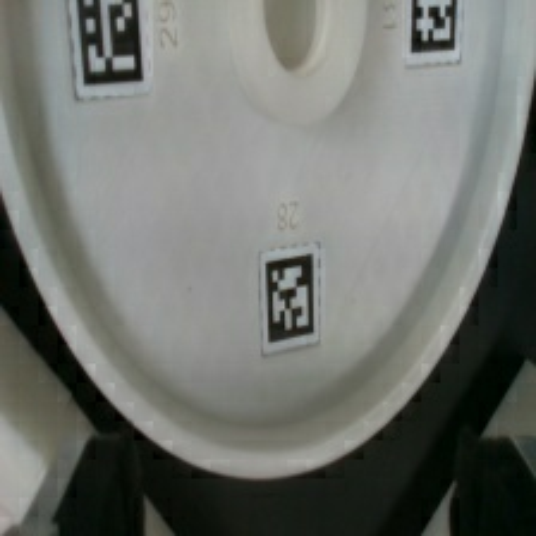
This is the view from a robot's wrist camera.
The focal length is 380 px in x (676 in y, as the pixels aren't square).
What's the square tag at pixel (290, 278)'s width (cm)?
=> about 2.4 centimetres
Say the depth of the square tag at pixel (290, 278). [cm]
=> about 15.3 centimetres
